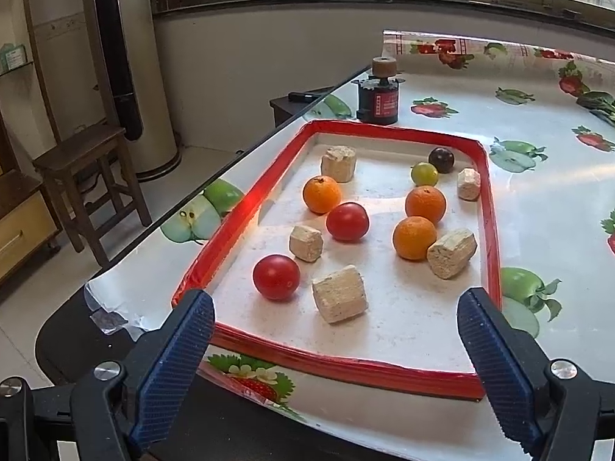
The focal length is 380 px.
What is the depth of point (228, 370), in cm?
20.4
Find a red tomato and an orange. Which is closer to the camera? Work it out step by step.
Red tomato: at (277, 272), depth ≈ 24.4 cm
Orange: at (415, 233), depth ≈ 27.5 cm
Compare the depths: 24.4 < 27.5
Closer: red tomato
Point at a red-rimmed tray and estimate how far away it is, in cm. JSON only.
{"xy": [426, 360], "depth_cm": 21.1}
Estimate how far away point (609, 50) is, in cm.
111.5
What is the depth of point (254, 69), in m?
1.790
